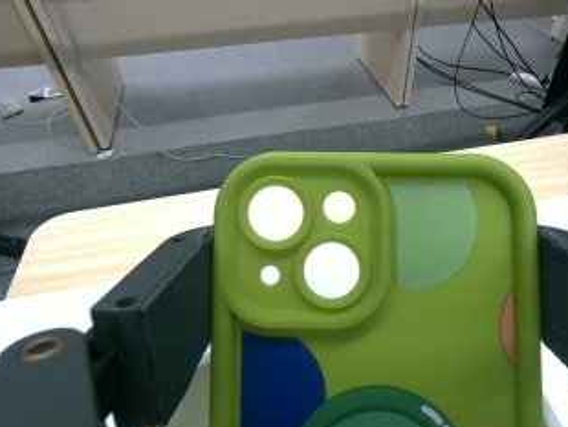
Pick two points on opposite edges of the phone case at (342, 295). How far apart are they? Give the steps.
Actual size ≈ 7.4 cm
Endpoints: (215, 295), (537, 295)
Size in the image = 537 - 215 = 322 px
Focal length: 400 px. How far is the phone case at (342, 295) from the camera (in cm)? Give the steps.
Depth = focal length · actual size / size in the image = 400 · 7.4 / 322 = 9.2 cm
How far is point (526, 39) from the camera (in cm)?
210.6
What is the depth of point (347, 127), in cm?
155.3
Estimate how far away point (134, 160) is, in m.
1.406
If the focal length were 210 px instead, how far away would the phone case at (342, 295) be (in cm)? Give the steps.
Depth = focal length · actual size / size in the image = 210 · 7.4 / 322 = 4.8 cm
